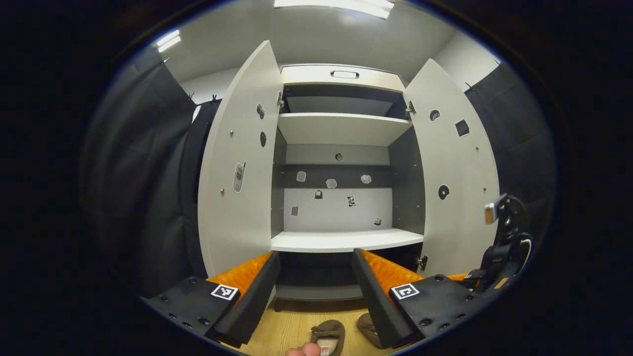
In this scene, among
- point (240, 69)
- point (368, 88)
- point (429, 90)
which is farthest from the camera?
point (368, 88)

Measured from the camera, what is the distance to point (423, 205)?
41.5 cm

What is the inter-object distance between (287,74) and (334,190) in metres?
0.64

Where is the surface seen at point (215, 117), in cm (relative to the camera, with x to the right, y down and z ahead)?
(-14.4, -10.2, 17.7)

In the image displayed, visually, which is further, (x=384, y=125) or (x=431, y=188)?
(x=384, y=125)

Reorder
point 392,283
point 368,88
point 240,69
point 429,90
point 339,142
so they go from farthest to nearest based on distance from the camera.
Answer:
1. point 339,142
2. point 368,88
3. point 429,90
4. point 240,69
5. point 392,283

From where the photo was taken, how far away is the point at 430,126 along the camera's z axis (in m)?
0.35

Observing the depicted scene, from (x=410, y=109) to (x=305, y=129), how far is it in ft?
1.37

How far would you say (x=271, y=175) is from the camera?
450 mm

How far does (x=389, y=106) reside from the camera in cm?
60.1

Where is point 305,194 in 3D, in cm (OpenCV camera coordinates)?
(-4.6, 7.3, 72.5)

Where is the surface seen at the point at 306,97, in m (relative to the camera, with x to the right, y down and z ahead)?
(-0.041, -0.411, 0.604)

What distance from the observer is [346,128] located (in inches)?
22.38

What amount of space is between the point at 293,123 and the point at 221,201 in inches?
17.51

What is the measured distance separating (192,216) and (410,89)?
1.33m

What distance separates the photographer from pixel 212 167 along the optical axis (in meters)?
0.17

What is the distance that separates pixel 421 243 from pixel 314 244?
34.2cm

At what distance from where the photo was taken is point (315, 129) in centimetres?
59.0

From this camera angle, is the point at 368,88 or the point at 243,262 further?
the point at 368,88

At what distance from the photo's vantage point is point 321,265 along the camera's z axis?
611 mm

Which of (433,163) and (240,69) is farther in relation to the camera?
(433,163)

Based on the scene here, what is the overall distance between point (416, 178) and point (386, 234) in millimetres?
258

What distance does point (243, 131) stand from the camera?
0.25 metres
